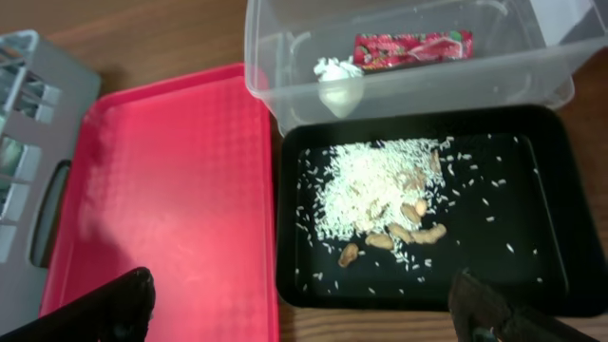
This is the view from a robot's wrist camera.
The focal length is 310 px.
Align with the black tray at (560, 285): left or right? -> right
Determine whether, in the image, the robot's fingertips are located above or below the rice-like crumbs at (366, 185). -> below
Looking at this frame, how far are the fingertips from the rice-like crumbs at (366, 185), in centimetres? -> 25.1 cm
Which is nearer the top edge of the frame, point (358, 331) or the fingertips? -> the fingertips
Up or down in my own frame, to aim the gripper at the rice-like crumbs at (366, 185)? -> down
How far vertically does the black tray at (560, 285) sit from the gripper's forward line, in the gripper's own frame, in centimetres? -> down 13.1 cm
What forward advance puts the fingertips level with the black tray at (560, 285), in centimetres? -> 13.1 cm
